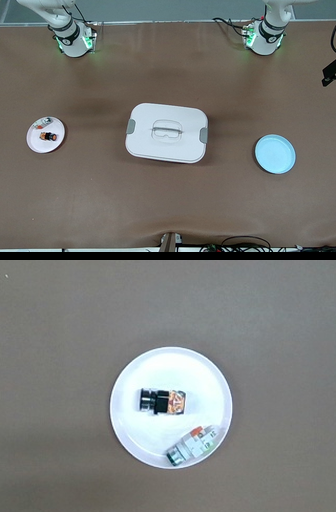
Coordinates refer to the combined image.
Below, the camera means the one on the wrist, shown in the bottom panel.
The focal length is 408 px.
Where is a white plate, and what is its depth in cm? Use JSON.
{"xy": [139, 432], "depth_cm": 63.0}
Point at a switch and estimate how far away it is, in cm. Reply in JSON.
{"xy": [162, 402], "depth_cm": 60.3}
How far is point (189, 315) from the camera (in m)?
0.62
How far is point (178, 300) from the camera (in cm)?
62.2
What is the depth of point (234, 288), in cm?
62.0
